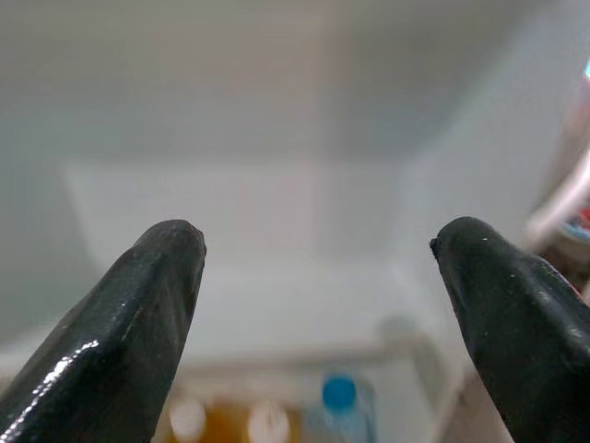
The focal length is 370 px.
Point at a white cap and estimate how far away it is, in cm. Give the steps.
Pixel: (187, 411)
Edge pixels: (170, 420), (206, 420)
Size in pixels = 206 − 170 = 36 px
True size ≈ 3.2 cm
Distance = focal length × true size ÷ size in pixels = 370 × 3.2 ÷ 36 = 32.9 cm
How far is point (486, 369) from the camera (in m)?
0.08
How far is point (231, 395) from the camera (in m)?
0.32
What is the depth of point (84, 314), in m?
0.06
